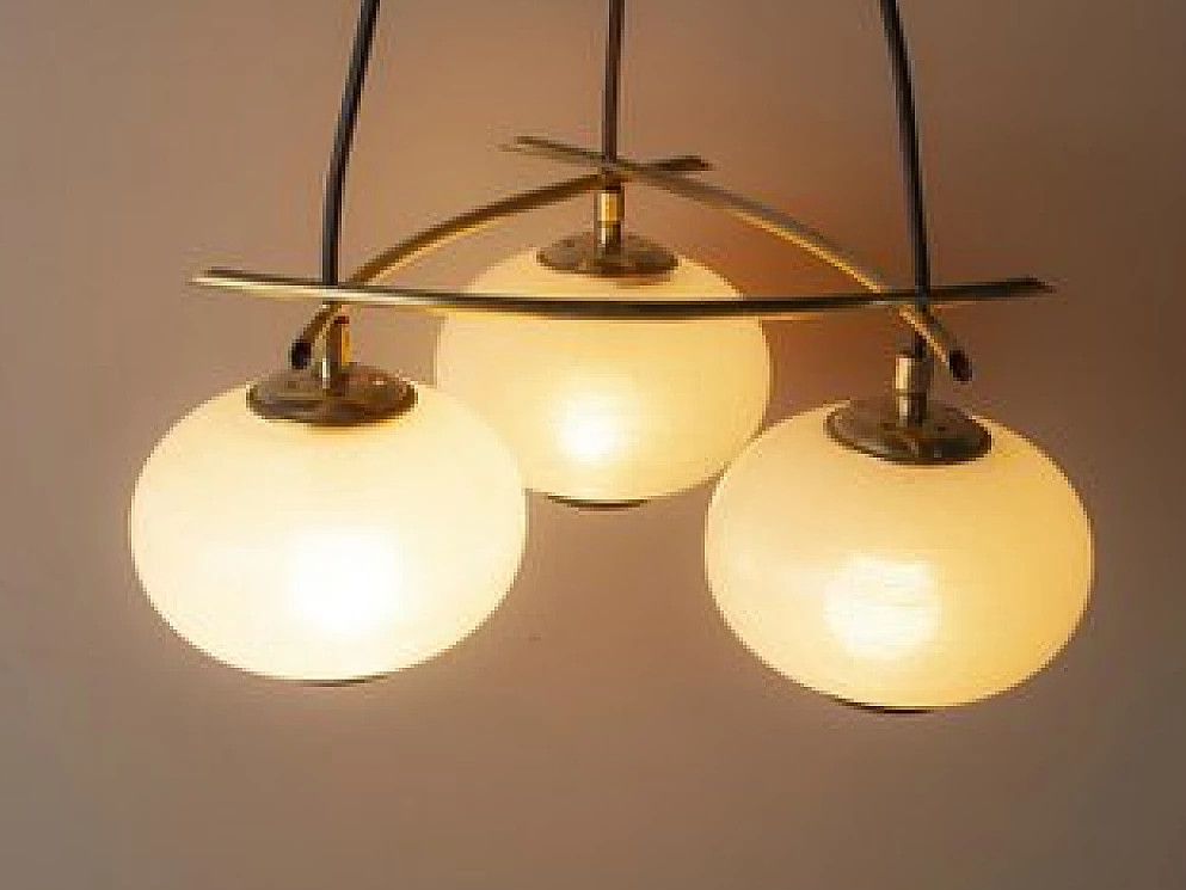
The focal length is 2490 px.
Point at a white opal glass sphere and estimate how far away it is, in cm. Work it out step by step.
Pixel: (326, 535)
Opposite edges: (131, 542), (522, 529)
Span in the image = √((522 − 131)² + (542 − 529)²) = 391 px
Actual span ≈ 18.0 cm
Distance = focal length × actual span ÷ span in the image = 2490 × 18.0 ÷ 391 = 114.6 cm
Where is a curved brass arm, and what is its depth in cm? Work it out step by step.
Pixel: (610, 305)
Opposite edges: (195, 281), (1039, 293)
Span in the image = √((1039 − 195)² + (293 − 281)²) = 844 px
Actual span ≈ 38.9 cm
Distance = focal length × actual span ÷ span in the image = 2490 × 38.9 ÷ 844 = 114.8 cm
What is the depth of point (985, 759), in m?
1.66
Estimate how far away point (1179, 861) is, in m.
1.67
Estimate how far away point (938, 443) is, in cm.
116.4
